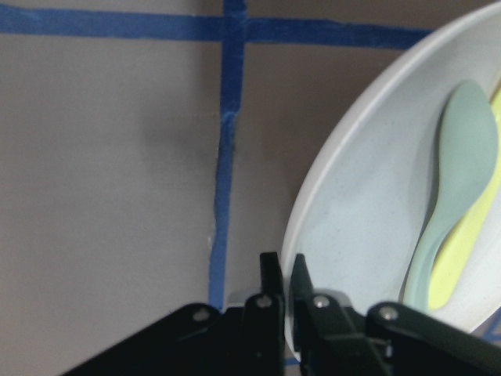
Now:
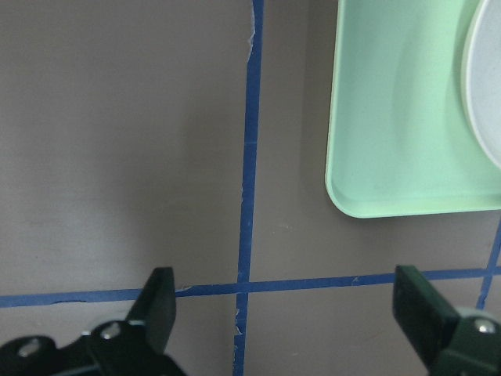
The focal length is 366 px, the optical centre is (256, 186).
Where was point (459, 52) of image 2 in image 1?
out of view
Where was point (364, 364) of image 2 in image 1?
out of view
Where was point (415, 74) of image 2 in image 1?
out of view
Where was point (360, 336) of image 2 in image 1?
out of view
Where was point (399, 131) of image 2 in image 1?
out of view
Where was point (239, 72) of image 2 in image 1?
out of view
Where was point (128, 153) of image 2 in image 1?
out of view
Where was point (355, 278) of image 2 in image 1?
out of view
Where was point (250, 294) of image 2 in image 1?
out of view
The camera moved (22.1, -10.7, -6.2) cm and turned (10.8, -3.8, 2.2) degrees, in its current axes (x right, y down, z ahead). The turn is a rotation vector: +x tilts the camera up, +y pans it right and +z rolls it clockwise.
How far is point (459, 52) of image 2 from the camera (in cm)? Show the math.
Same point in image 1: out of view, so can't triangulate
Depth ≈ 27.4 cm
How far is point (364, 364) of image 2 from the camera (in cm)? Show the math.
Same point in image 1: out of view, so can't triangulate
Depth ≈ 35.3 cm
